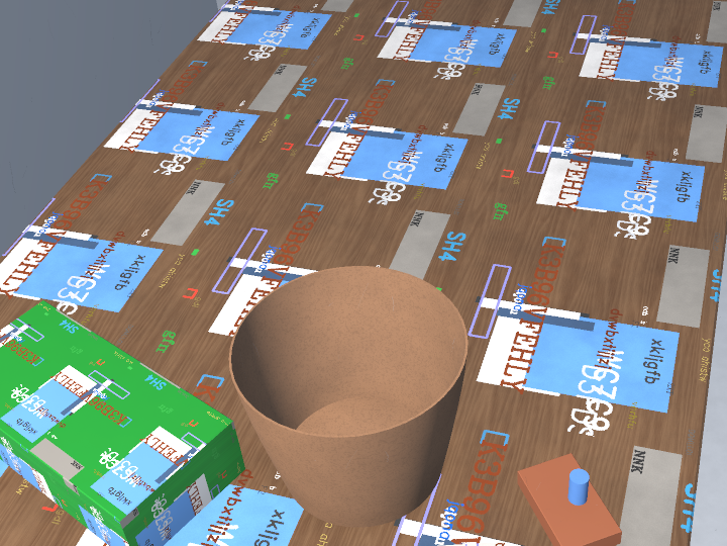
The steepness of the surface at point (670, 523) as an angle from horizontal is 0°.
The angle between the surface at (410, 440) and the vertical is 8°.
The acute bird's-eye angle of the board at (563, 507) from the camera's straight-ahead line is 15°.
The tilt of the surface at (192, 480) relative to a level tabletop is 90°.
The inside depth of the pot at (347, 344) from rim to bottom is 12 cm.
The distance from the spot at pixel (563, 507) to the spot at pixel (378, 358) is 19 cm.
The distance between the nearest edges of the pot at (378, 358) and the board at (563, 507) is 5 cm.
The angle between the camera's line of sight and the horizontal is 41°.
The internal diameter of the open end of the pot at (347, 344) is 16 cm.
